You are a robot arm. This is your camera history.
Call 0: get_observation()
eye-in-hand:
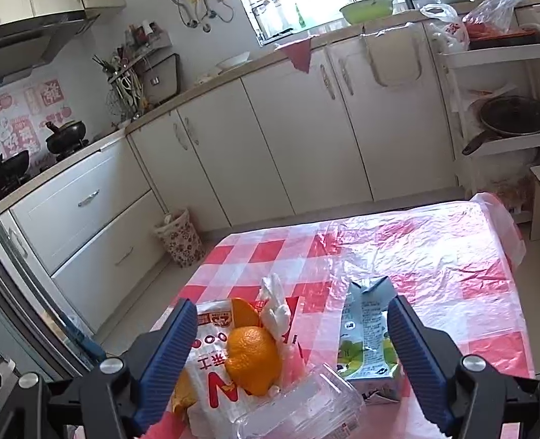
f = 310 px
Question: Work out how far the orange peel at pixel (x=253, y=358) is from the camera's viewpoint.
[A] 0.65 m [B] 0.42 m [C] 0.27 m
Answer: C

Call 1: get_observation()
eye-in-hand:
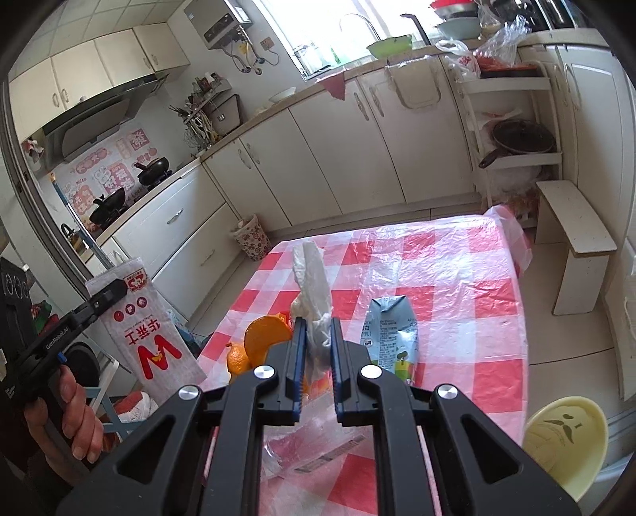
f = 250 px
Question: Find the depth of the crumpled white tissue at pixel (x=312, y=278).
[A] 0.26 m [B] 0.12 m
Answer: B

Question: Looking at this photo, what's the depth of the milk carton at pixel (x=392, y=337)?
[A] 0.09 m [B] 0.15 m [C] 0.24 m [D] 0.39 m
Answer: C

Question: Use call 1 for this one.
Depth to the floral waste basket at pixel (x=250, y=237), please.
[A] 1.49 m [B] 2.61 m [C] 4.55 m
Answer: A

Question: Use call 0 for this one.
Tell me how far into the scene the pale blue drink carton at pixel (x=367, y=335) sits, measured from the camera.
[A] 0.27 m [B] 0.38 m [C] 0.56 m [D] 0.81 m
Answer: A

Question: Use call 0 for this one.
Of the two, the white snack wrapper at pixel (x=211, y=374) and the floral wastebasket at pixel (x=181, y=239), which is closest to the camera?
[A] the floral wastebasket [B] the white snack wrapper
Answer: B

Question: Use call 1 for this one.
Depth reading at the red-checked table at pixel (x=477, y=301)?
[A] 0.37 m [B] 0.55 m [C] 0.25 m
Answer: C

